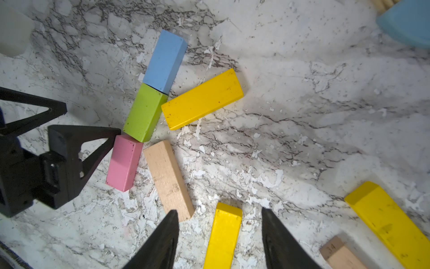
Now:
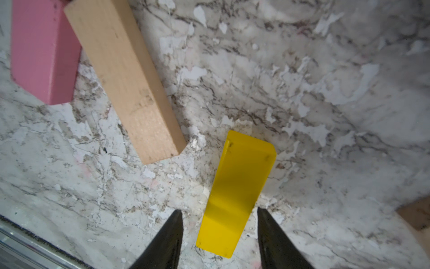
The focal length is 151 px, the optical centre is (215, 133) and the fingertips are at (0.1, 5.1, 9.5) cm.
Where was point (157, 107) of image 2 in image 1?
[180, 192]
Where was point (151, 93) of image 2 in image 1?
[178, 185]
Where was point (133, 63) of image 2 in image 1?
[171, 172]
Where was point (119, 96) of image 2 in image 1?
[162, 187]
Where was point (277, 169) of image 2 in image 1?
[247, 225]
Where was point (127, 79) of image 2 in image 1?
[167, 179]
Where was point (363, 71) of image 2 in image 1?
[276, 172]
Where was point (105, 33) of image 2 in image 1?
[160, 160]
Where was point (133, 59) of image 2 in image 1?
[171, 170]
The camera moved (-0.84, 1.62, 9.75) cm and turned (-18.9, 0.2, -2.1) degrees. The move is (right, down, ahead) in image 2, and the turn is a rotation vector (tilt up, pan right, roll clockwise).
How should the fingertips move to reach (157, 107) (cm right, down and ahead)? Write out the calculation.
Match in image 1: (180, 192)
Lens distortion: small, but non-square pixels can throw off triangulation
Depth by eye ≈ 8.8 cm
Right of the camera = (x - centre x) × depth / focal length = (157 - 215) × 8.8 / 151 = -3.4 cm
Down from the camera = (y - centre y) × depth / focal length = (107 - 133) × 8.8 / 151 = -1.5 cm
From the fingertips = (right, down, depth) - fingertips = (-3.4, -1.5, 8.8) - (0.1, 5.1, 9.5) = (-3.5, -6.6, -0.7) cm
Between the fingers? no
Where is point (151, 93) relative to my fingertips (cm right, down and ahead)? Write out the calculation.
Match in image 1: (178, 185)
Lens distortion: small, but non-square pixels can throw off triangulation
Depth by eye ≈ 8.5 cm
Right of the camera ≈ -3.6 cm
Down from the camera ≈ -2.1 cm
From the fingertips = (right, down, depth) - fingertips = (-3.6, -2.1, 8.5) - (0.1, 5.1, 9.5) = (-3.7, -7.2, -1.0) cm
Between the fingers? no
